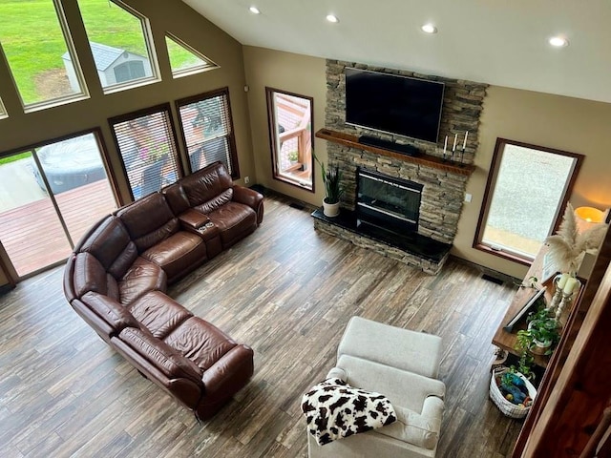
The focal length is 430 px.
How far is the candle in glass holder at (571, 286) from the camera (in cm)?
391.4
